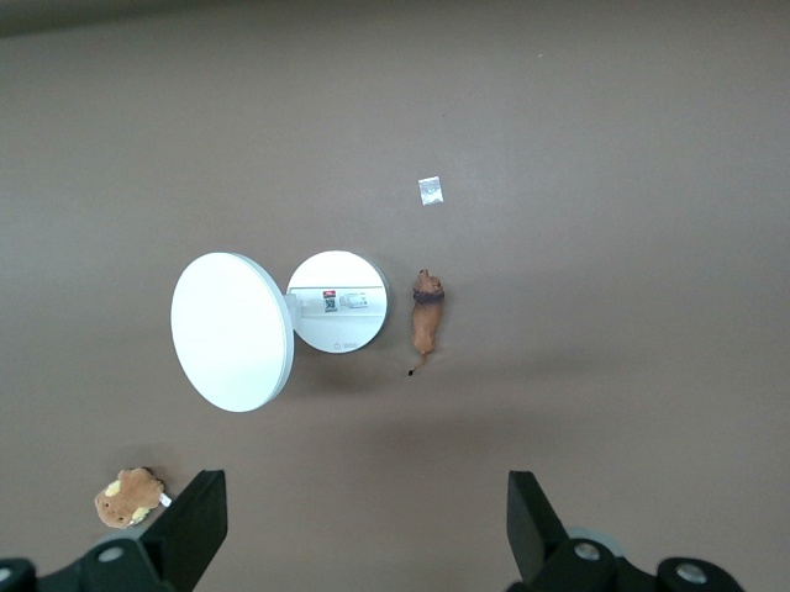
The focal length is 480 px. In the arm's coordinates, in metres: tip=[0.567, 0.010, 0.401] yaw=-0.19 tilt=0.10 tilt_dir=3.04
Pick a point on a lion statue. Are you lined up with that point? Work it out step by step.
Lion statue: pixel (426, 320)
Where the gripper would land: (424, 326)
Gap right in the image ~ 0.003 m
Gap up in the image ~ 0.008 m
Image right, in the arm's axes = (cos(yaw), sin(yaw)) = (cos(-0.19), sin(-0.19)) = (0.982, -0.189)
Image up, in the arm's axes = (-sin(yaw), cos(yaw)) = (0.189, 0.982)
Move = gap right * image right + gap up * image up = 0.003 * (0.982, -0.189) + 0.008 * (0.189, 0.982) = (0.004, 0.007) m
Target = tip + move = (0.567, 0.010) + (0.004, 0.007) = (0.571, 0.017) m
Distance to move = sqrt(0.004**2 + 0.007**2) = 0.008 m
Lined up (within 0.02 m)? 0.008 < 0.02, so yes
